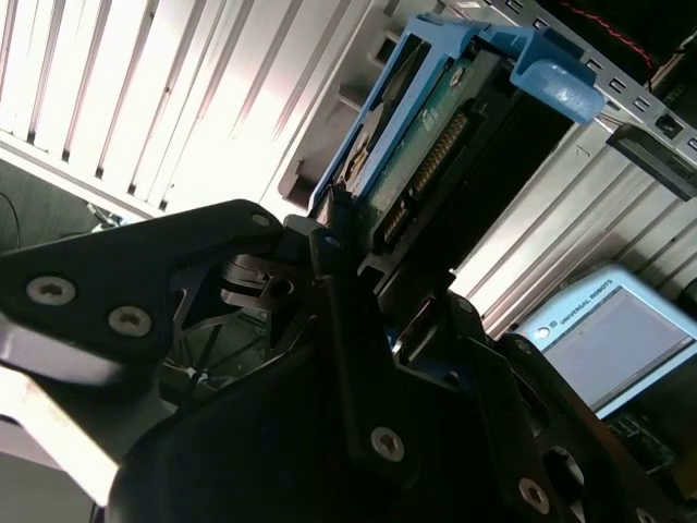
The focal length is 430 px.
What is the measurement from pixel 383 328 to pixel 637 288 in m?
0.56

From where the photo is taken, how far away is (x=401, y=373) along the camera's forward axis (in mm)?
88

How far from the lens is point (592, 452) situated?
93 millimetres

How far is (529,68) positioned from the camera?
94mm

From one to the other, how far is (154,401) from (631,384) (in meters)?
0.71

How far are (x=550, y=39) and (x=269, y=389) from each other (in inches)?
3.82

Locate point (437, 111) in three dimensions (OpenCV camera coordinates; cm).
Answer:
(2.7, -4.3, 12.7)

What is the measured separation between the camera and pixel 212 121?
18.74 inches

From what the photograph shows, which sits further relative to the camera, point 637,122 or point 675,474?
point 675,474

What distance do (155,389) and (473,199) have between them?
0.09 meters

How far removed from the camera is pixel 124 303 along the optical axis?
0.07 m

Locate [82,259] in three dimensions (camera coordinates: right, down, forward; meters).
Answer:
(-0.046, 0.000, 0.075)

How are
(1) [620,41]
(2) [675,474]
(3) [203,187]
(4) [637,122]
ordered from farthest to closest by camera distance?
(2) [675,474] > (3) [203,187] > (4) [637,122] > (1) [620,41]

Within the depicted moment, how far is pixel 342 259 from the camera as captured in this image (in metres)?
0.11

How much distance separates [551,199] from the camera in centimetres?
50.8

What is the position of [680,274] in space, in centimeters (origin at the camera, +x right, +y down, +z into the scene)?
(43.3, 1.9, 55.4)

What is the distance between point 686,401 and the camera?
5.952ft

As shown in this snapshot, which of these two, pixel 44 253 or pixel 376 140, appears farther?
pixel 376 140

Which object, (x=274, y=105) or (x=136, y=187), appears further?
(x=136, y=187)

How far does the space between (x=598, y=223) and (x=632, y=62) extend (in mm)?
281

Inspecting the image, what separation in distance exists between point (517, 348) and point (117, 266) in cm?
10.1

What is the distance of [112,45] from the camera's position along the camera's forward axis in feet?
1.44

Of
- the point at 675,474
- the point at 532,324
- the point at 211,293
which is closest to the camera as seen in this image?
the point at 211,293
